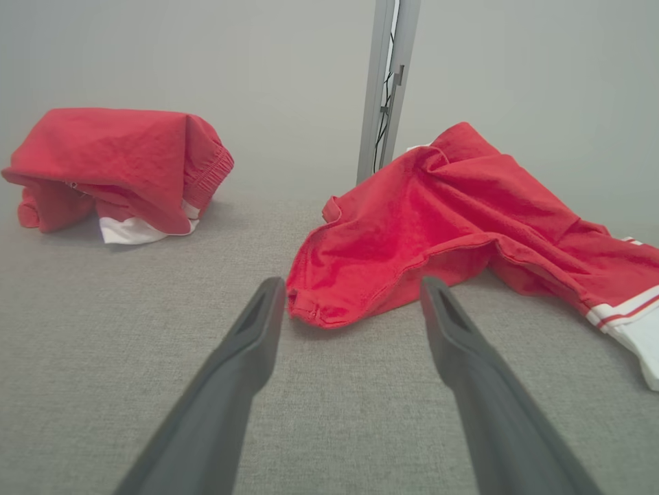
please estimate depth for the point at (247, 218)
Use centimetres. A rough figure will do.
Roughly 36 centimeters from the viewpoint.
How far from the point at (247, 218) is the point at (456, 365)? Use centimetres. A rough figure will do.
Approximately 31 centimeters.
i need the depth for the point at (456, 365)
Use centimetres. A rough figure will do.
That's 7 centimeters.
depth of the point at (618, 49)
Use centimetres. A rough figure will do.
About 55 centimeters.
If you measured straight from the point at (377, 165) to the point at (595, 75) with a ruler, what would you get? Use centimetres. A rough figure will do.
roughly 45 centimeters
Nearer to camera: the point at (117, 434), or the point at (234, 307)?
The point at (117, 434) sits closer.
